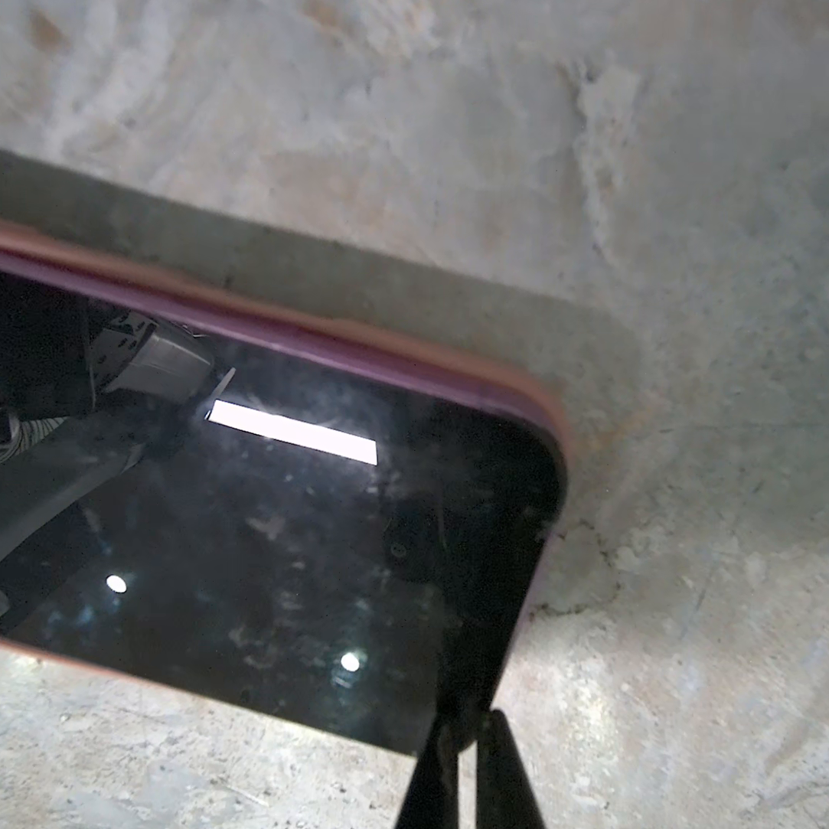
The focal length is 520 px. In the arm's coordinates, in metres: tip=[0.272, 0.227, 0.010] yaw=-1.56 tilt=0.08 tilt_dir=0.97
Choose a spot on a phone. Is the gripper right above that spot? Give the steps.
Phone: at (68, 455)
Going straight down, the gripper lands at: (460, 705)
Error right in the picture ~ -0.062 m
Error up in the picture ~ 0.049 m
Picture right, in the arm's axes = (cos(yaw), sin(yaw)) = (cos(-1.56), sin(-1.56)) = (0.011, -1.000)
Picture up, in the arm's axes = (-sin(yaw), cos(yaw)) = (1.000, 0.011)
Move = error right * picture right + error up * picture up = -0.062 * (0.011, -1.000) + 0.049 * (1.000, 0.011) = (0.048, 0.063) m
Target = tip + move = (0.272, 0.227) + (0.048, 0.063) = (0.320, 0.290) m
Distance to move = sqrt(0.048**2 + 0.063**2) = 0.079 m
Lined up (within 0.02 m)? 0.079 >= 0.02, so no
